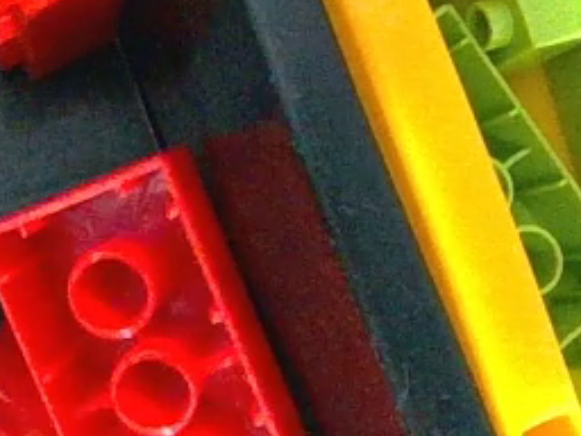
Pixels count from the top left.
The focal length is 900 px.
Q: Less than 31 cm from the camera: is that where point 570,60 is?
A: Yes
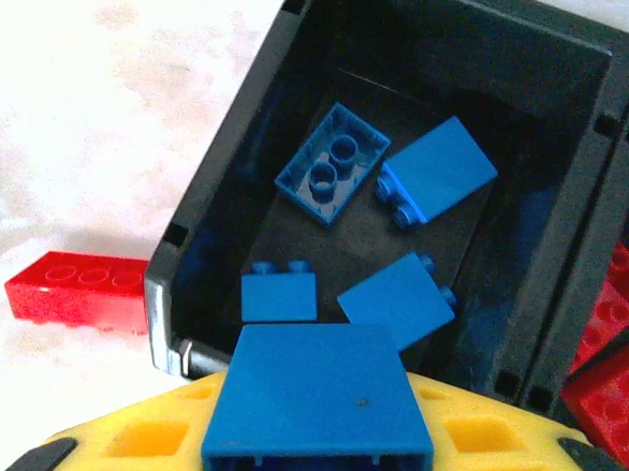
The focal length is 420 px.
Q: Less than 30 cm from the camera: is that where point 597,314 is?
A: Yes
